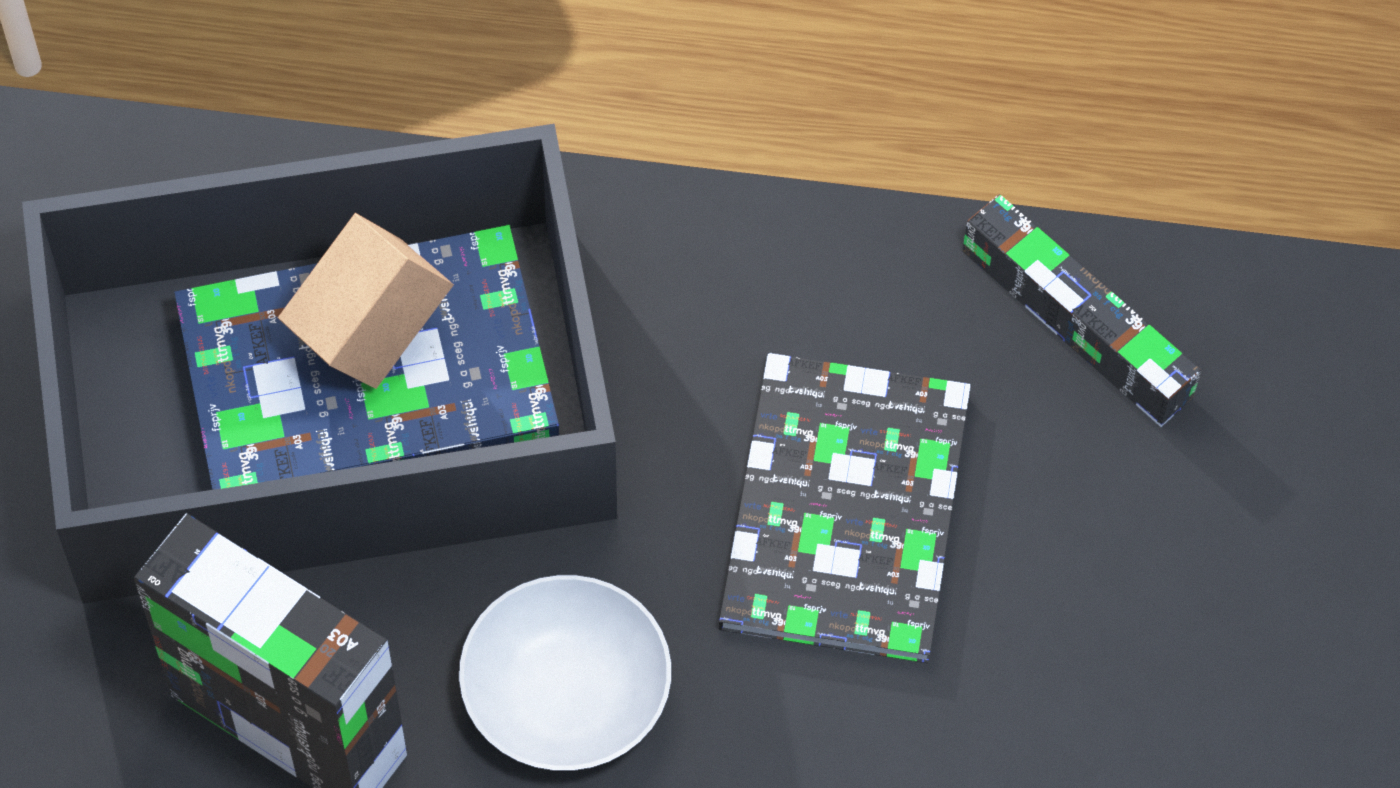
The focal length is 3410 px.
Measured across, the box seen at (x=1081, y=310) comes to 5 cm.
In the real world, the longest dimension of the box seen at (x=1081, y=310) is about 21 cm.
Along the camera's viewing axis, the box seen at (x=1081, y=310) is 246 cm out.
